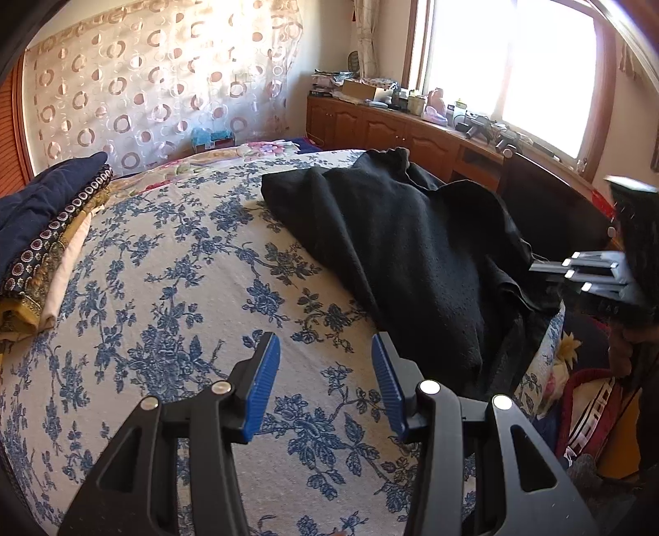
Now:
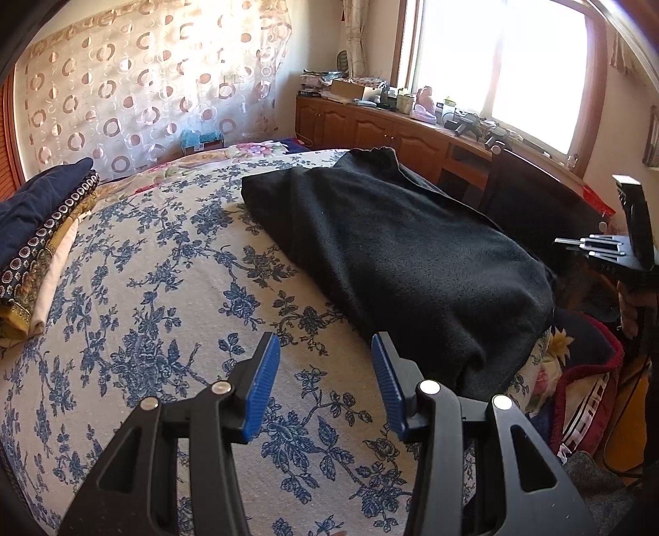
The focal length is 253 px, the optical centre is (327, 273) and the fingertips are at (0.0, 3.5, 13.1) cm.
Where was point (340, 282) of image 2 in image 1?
[362, 280]
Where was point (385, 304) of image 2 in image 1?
[400, 304]
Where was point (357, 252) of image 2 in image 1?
[375, 252]
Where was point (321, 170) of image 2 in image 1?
[340, 170]
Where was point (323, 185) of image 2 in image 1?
[342, 185]
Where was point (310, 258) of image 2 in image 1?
[333, 256]
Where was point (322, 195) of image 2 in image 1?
[340, 195]
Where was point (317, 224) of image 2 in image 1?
[339, 224]
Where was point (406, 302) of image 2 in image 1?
[418, 302]
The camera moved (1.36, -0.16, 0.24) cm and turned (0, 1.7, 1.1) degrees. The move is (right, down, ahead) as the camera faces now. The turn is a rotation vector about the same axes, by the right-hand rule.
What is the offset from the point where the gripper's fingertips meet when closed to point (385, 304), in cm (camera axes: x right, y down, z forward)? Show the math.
In image 1: (400, 304)
Lens distortion: too large to triangulate
Depth by eye ≈ 16.9 cm
Right of the camera = (x − centre x) × depth / focal length = (385 − 327) × 16.9 / 253 = 3.9 cm
Down from the camera = (y − centre y) × depth / focal length = (304 − 273) × 16.9 / 253 = 2.1 cm
From the fingertips = (right, down, depth) − fingertips = (3.9, 2.1, 16.9) − (0.0, 3.5, 13.1) = (3.9, -1.4, 3.8) cm
Between the fingers? no
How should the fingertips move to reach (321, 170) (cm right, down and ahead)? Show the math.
In image 1: (340, 170)
Lens distortion: too large to triangulate
Depth by eye ≈ 27.5 cm
Right of the camera ≈ -0.7 cm
Down from the camera ≈ -12.0 cm
From the fingertips = (right, down, depth) − fingertips = (-0.7, -12.0, 27.5) − (0.0, 3.5, 13.1) = (-0.7, -15.5, 14.4) cm
Between the fingers? no
